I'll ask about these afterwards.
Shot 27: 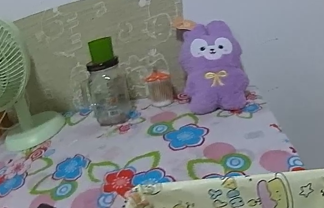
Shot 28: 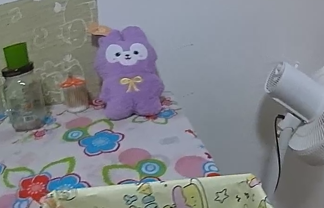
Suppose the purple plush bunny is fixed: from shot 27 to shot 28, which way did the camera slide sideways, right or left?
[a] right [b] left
[a]
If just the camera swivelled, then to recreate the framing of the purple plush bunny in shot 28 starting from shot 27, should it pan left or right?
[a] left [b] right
[b]
